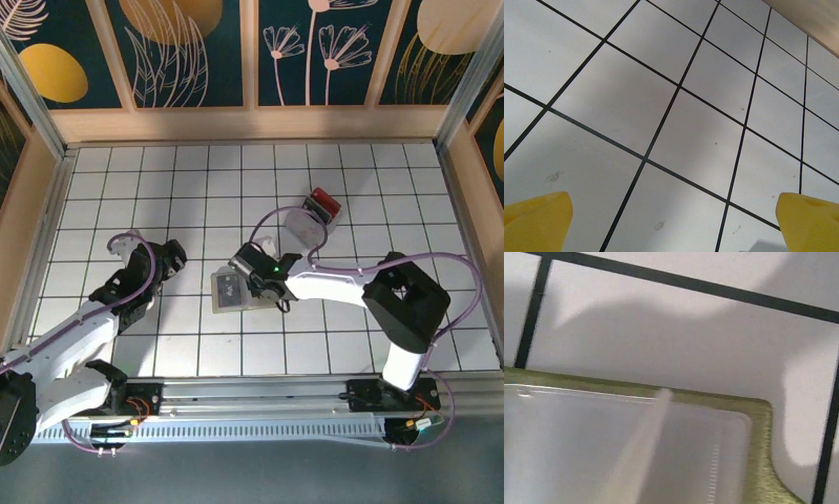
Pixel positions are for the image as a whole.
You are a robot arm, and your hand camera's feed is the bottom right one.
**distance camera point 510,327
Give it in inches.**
4.9

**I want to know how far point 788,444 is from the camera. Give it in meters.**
0.121

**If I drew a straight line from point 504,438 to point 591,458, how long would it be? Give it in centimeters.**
2.7

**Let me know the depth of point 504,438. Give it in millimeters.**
119

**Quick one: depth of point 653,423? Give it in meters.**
0.120

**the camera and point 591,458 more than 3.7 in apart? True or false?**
true

